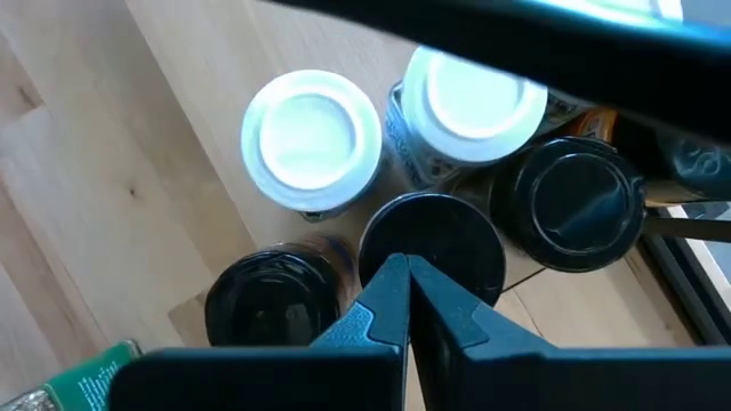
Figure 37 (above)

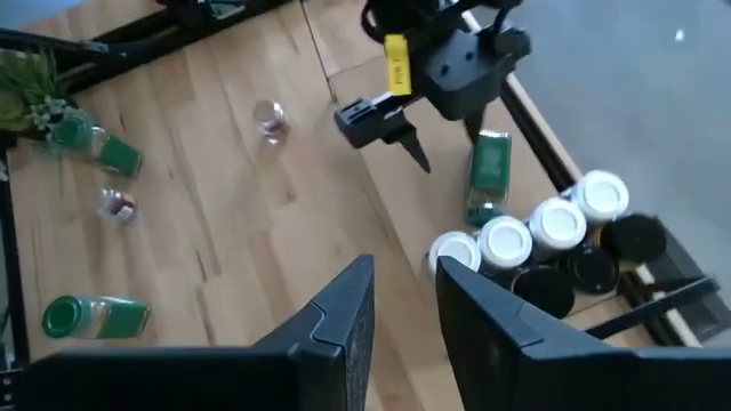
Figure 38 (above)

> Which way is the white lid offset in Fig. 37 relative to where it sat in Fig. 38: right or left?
left
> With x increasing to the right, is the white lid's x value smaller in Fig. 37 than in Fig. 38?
yes
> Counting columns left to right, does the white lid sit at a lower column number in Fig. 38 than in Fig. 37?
no
